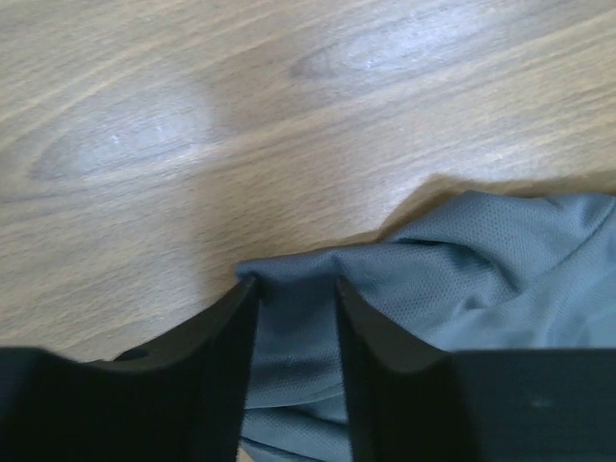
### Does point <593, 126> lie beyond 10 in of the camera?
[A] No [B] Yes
[A] No

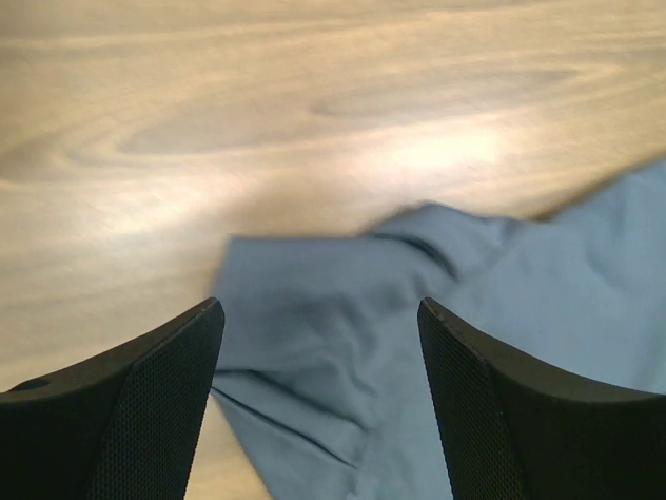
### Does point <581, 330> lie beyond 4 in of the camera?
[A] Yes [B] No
[A] Yes

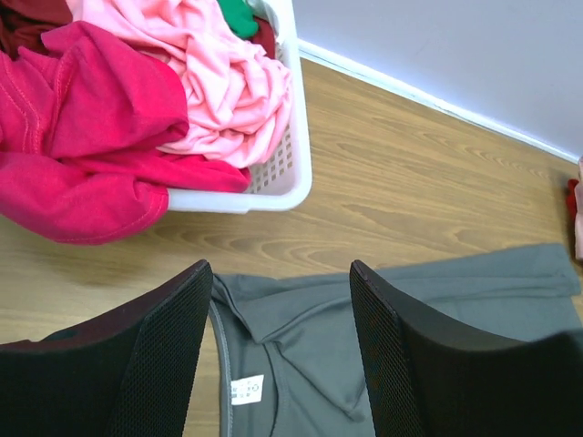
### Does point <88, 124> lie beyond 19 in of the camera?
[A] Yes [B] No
[B] No

